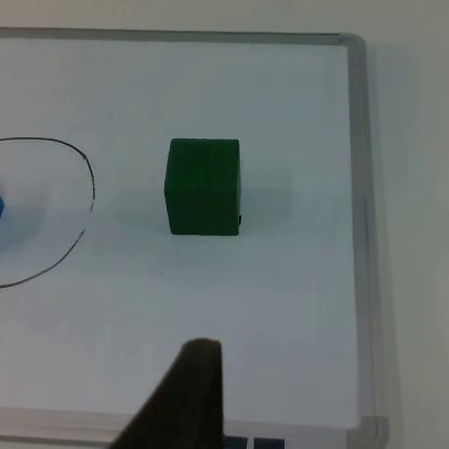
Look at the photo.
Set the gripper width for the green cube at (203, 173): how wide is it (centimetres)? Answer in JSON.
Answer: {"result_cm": 4.9}
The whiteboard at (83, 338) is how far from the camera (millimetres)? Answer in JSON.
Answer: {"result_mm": 422}
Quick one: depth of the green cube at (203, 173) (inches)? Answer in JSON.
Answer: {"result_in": 17.2}
